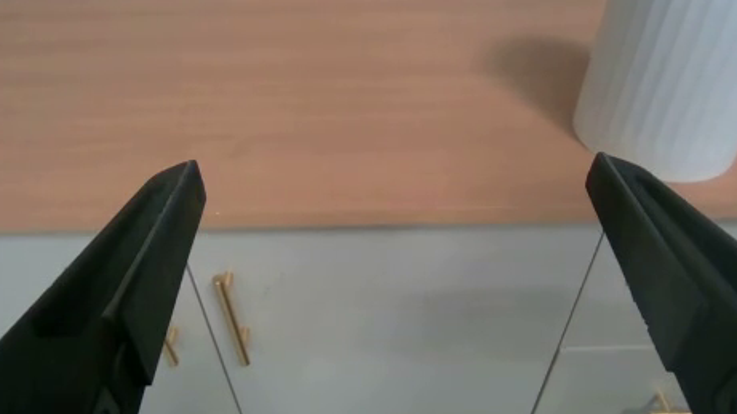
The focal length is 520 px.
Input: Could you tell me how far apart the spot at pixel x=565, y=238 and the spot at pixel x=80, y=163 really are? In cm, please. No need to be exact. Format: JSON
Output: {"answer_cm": 45}
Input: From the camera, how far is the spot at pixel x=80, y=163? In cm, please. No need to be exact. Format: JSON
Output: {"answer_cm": 48}
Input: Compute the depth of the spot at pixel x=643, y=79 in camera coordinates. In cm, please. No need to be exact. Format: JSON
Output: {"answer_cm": 41}
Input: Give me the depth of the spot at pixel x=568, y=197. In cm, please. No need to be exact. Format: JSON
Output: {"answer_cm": 44}
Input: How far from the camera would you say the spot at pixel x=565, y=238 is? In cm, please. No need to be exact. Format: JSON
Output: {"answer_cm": 47}
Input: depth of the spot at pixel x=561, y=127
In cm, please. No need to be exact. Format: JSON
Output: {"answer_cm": 52}
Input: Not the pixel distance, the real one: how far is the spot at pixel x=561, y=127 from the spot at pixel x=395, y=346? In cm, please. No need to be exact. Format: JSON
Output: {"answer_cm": 30}
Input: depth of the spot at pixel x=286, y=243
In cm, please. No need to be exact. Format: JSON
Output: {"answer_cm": 46}
